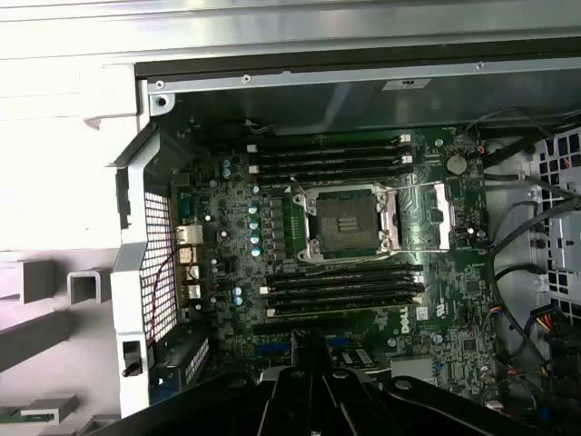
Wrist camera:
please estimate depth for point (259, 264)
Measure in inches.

13.9

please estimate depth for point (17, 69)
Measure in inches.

14.6

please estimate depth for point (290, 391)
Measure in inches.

3.9

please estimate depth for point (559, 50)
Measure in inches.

8.3

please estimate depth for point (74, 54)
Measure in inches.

14.6

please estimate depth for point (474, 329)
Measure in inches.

14.1

